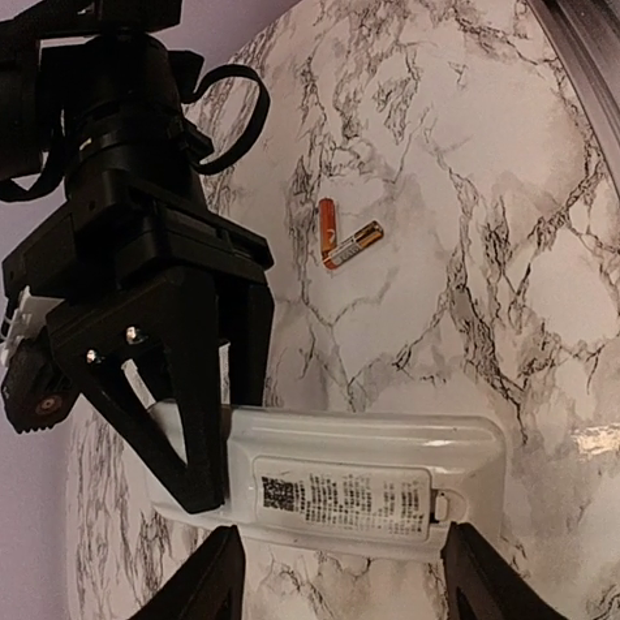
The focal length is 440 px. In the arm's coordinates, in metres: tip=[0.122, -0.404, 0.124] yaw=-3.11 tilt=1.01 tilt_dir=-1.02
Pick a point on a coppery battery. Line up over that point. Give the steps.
Coppery battery: pixel (370, 235)
Spot straight below the gripper: (418, 534)
Gap right in the image ≈ -0.058 m
Gap up in the image ≈ 0.163 m
Image right, in the arm's axes = (cos(yaw), sin(yaw)) = (cos(-3.11), sin(-3.11)) = (-1.000, -0.032)
Image up, in the arm's axes = (-sin(yaw), cos(yaw)) = (0.032, -1.000)
Move = gap right × image right + gap up × image up = -0.058 × (-1.000, -0.032) + 0.163 × (0.032, -1.000) = (0.063, -0.161) m
Target = tip + move = (0.122, -0.404) + (0.063, -0.161) = (0.185, -0.565) m
Length of the move = √(0.063² + (-0.161)²) = 0.173 m
Lined up to begin with (within 0.02 m)? 0.173 ≥ 0.02, so no
